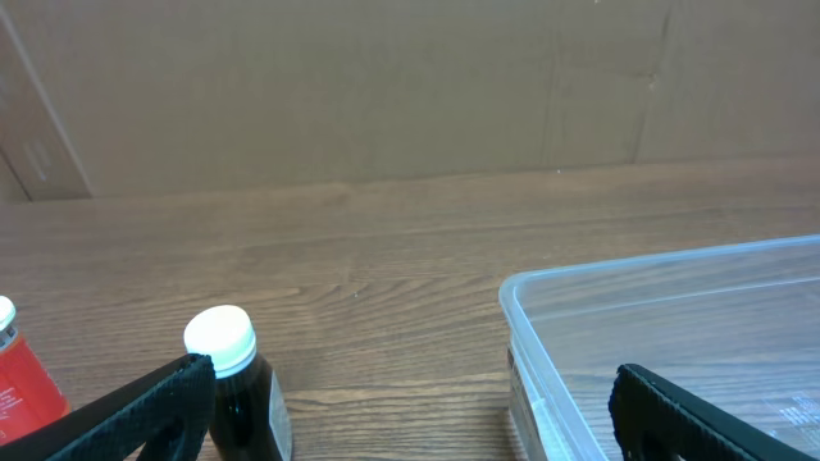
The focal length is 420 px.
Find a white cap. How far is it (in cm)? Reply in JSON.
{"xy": [221, 337], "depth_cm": 19.0}
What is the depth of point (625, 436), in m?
0.089
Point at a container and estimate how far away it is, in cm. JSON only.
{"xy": [705, 314], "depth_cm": 27.4}
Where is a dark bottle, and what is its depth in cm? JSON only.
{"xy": [249, 424], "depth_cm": 20.3}
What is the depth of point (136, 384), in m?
0.075
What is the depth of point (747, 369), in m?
0.295
